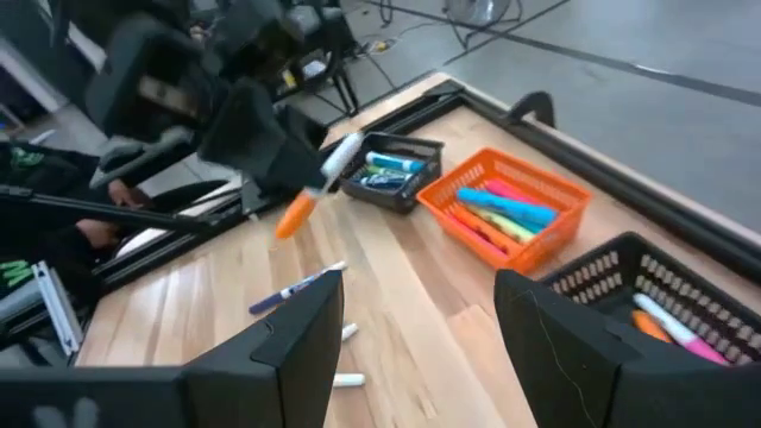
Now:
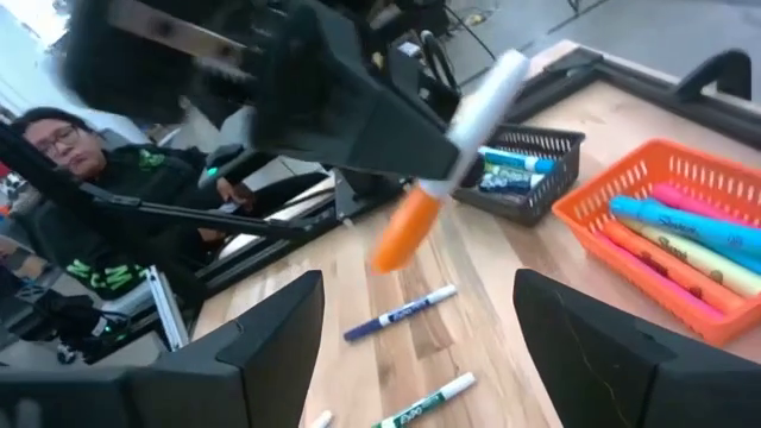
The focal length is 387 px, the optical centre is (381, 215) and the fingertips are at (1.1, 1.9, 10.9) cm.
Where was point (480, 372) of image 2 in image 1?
[363, 323]
